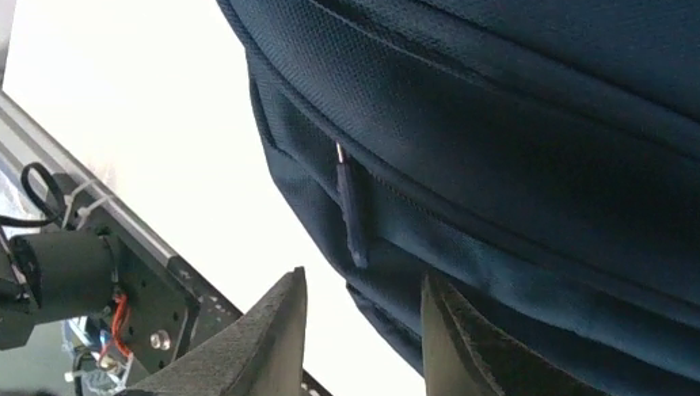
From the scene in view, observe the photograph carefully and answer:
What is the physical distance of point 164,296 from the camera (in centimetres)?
39.7

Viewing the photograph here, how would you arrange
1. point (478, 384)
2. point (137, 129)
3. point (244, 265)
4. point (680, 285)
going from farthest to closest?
point (137, 129)
point (244, 265)
point (680, 285)
point (478, 384)

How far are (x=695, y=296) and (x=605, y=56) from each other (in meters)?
0.054

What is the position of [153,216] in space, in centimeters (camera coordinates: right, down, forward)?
(-13.8, 1.3, 41.5)

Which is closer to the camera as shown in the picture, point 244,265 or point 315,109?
point 315,109

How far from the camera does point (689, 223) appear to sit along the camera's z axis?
11.0 centimetres

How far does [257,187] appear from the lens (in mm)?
349

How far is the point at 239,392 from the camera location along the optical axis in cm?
7.6

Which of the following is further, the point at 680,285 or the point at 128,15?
the point at 128,15

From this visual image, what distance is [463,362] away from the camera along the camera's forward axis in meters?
0.089

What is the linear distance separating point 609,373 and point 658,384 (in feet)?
0.037

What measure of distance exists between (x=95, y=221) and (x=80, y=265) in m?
0.054

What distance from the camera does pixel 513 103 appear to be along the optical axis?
0.111 metres

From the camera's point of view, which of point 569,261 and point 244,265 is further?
point 244,265

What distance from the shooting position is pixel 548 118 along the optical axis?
0.362 ft

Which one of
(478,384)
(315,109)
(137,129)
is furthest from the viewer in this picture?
(137,129)

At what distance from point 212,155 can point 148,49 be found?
0.329 ft

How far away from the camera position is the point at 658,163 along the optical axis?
10.6cm

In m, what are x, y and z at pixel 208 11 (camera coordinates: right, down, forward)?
(-0.088, -0.116, 0.372)

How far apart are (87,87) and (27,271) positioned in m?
0.158

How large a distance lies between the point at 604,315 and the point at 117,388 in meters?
0.405

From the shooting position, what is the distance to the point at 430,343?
126 mm

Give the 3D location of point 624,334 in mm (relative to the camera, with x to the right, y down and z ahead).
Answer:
(64, 32, 133)
